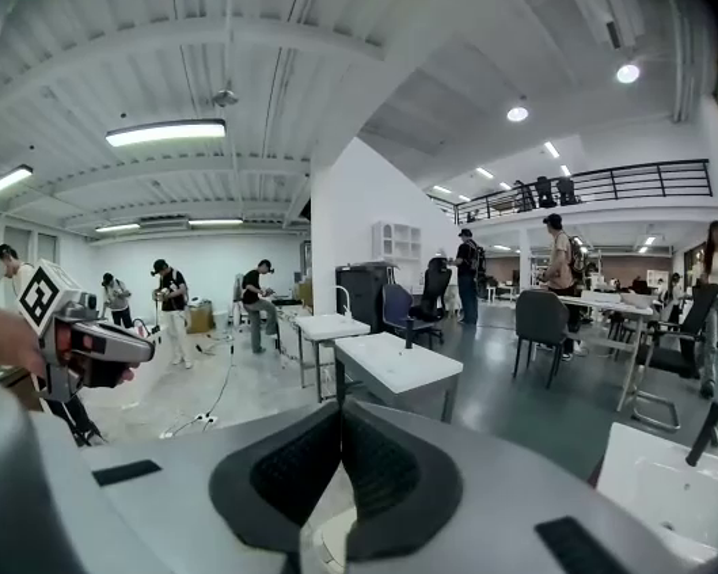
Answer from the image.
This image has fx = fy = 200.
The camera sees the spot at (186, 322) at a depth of 2.5 metres.
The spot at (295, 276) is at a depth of 5.1 metres.
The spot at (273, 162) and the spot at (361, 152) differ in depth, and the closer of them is the spot at (273, 162).
